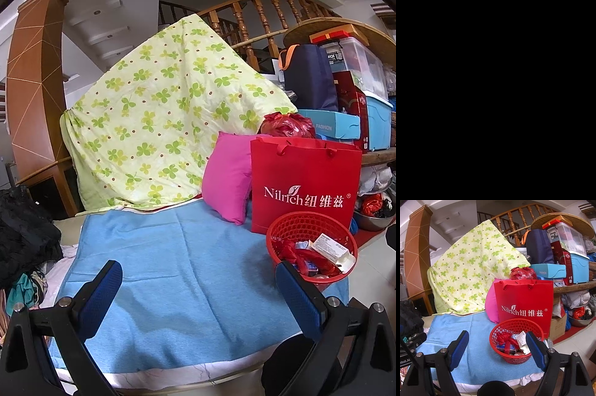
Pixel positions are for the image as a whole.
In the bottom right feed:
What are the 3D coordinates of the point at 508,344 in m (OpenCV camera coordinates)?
(0.048, 0.201, 0.365)

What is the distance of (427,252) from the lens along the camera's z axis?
1123mm

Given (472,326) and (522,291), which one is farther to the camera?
(472,326)

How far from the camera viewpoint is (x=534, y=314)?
1.476ft

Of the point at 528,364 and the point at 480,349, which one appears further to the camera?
the point at 480,349

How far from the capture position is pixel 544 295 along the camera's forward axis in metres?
0.400

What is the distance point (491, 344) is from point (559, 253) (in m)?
0.881

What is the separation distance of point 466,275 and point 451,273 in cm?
25.1

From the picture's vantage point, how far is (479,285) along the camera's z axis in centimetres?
129.0

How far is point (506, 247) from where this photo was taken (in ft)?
3.123

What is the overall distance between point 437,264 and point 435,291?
1.431ft

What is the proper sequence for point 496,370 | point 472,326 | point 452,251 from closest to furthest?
point 496,370
point 472,326
point 452,251

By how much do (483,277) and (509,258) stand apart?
0.545 meters

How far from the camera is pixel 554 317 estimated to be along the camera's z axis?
2.744 feet

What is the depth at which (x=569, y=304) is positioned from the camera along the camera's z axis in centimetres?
93.1

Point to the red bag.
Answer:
(525, 302)

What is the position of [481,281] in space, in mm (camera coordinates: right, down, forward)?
(-231, -237, 1285)

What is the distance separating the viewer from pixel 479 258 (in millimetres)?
1249

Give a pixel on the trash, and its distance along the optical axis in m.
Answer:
(510, 343), 0.375 m

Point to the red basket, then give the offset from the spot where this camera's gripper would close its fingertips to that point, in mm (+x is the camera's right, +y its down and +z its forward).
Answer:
(502, 329), offset (26, 118, 345)
